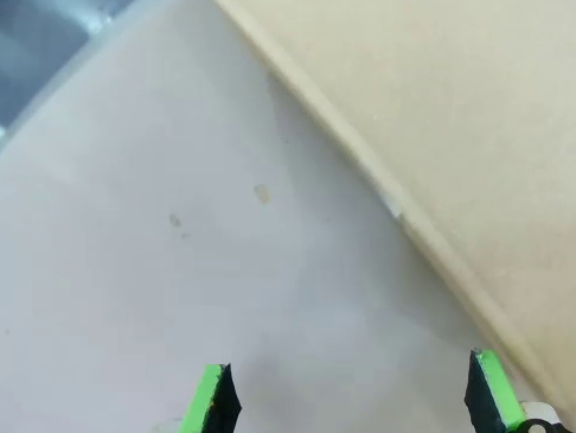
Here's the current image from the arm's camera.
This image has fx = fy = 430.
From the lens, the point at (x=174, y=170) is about 274 millimeters away.
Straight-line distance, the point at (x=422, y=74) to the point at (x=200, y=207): 175 millimeters.
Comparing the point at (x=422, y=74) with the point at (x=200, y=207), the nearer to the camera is the point at (x=422, y=74).
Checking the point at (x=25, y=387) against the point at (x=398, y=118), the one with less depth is the point at (x=398, y=118).
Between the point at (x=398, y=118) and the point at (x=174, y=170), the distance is 180 millimeters.
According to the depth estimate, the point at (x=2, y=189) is 321 millimeters from the camera.
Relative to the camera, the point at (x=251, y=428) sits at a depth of 235 millimeters.
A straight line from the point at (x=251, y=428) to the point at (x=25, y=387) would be 201 millimeters long.
